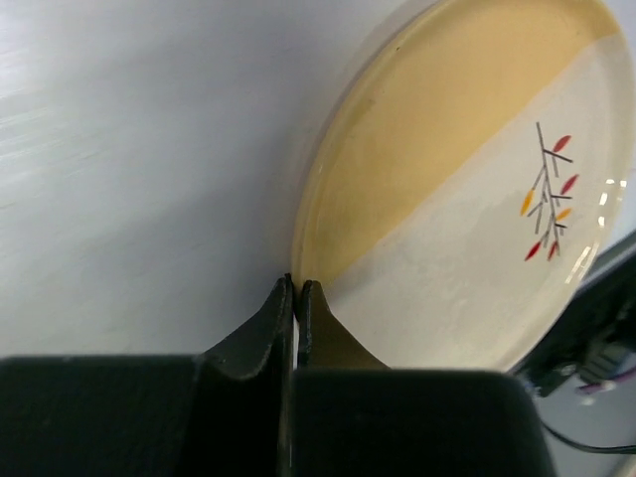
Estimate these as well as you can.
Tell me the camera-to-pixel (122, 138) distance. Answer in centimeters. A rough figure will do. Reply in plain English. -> It's roughly 11 centimeters from the lens.
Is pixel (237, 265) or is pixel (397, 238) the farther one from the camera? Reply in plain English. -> My answer is pixel (397, 238).
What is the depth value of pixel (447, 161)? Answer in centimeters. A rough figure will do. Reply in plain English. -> It's 17 centimeters away.
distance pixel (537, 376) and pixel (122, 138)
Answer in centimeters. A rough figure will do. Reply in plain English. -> The distance is about 31 centimeters.
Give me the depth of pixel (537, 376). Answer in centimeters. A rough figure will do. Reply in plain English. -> About 29 centimeters from the camera.
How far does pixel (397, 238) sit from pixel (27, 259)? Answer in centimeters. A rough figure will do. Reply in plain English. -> My estimate is 14 centimeters.
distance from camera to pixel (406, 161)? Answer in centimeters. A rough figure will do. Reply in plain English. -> Depth: 16 centimeters.
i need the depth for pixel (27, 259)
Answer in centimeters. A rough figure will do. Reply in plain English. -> Its depth is about 11 centimeters.
